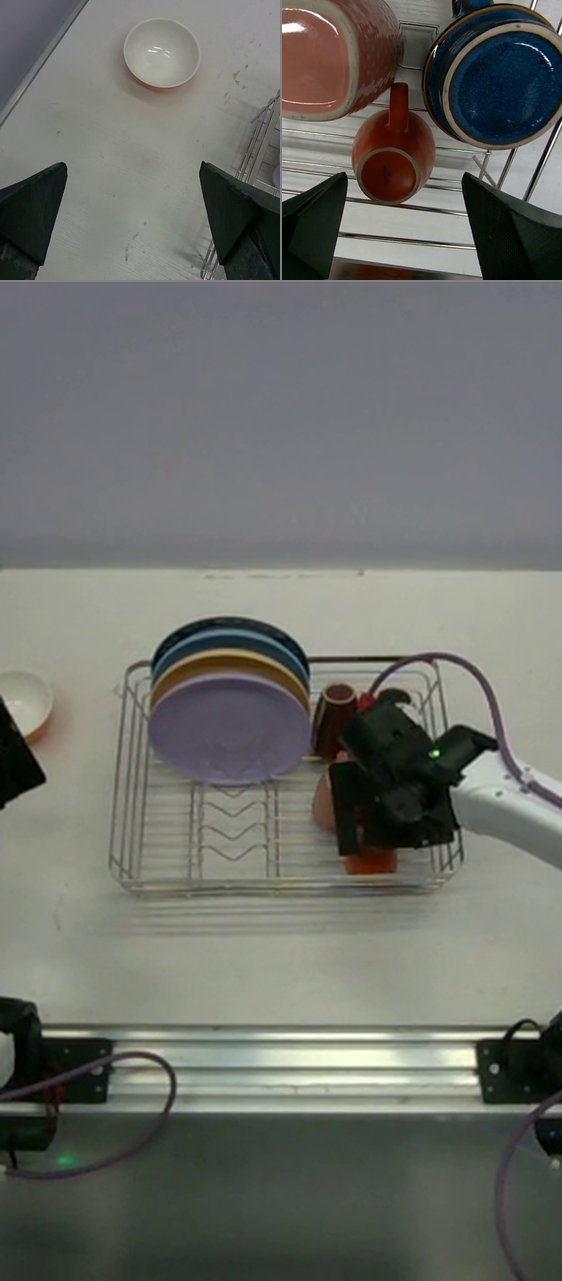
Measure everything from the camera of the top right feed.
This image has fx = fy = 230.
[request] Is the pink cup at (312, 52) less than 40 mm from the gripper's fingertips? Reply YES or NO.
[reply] NO
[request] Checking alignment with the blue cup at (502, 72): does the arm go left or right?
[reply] right
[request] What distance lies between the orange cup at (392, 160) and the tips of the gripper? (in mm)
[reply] 17 mm
